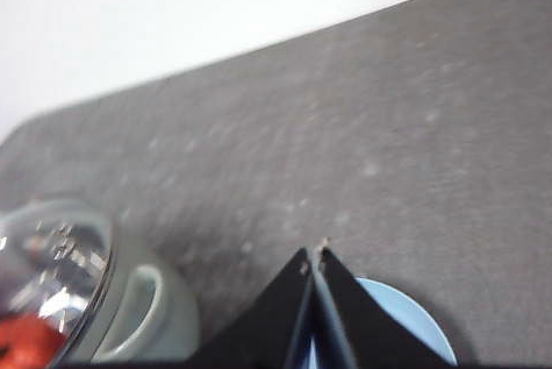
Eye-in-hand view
**Question:** After mirroring the image top-to-bottom, is the lid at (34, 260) on the right or left side?
**Answer:** left

**Question:** If the robot turned its wrist camera as little as possible so that the orange pumpkin ended up dead centre, would it turn right or left?
**Answer:** left

**Question:** Would the horizontal pixel coordinate of the centre be larger than that of the orange pumpkin?
**Answer:** yes

